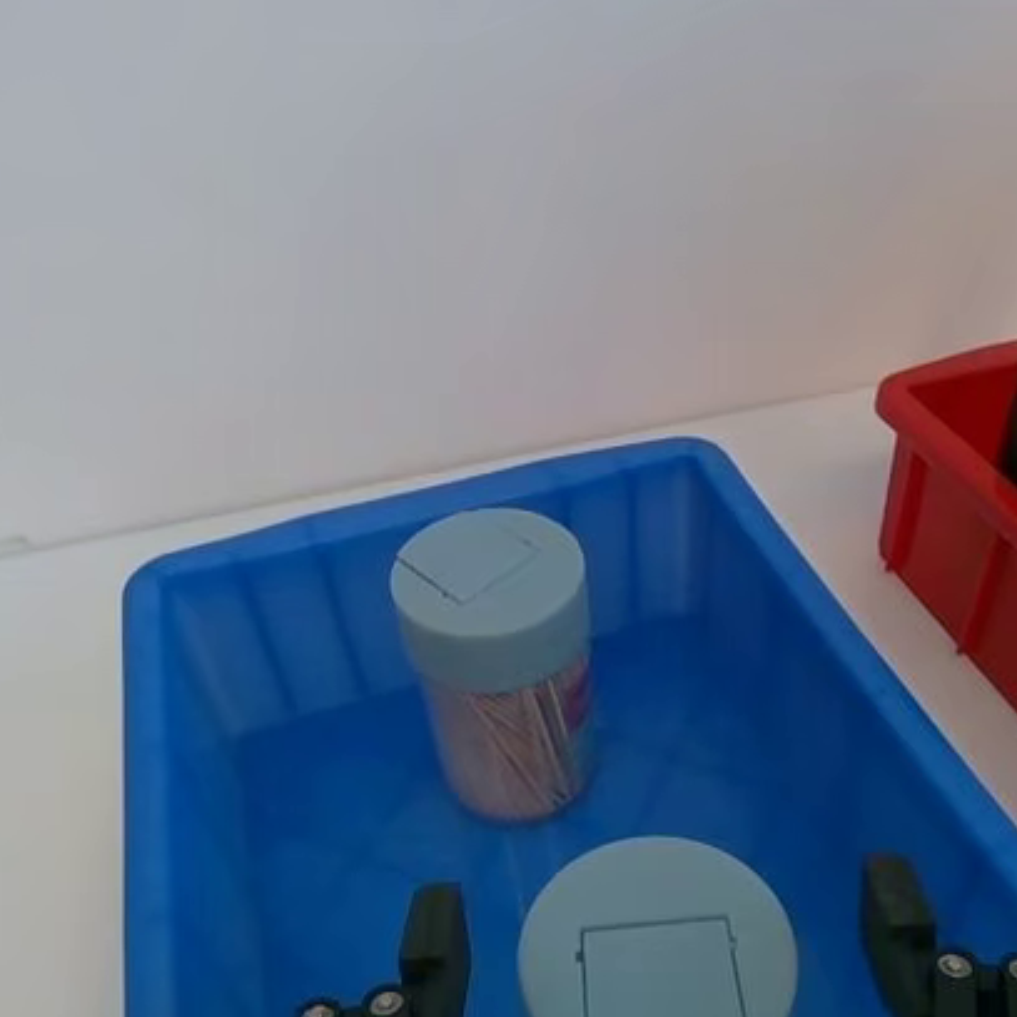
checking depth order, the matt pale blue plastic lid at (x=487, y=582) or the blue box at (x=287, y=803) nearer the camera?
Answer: The matt pale blue plastic lid
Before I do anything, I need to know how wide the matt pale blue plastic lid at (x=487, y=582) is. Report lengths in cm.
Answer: 4.4 cm
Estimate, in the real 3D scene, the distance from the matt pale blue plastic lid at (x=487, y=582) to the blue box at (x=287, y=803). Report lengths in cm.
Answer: 10.3 cm
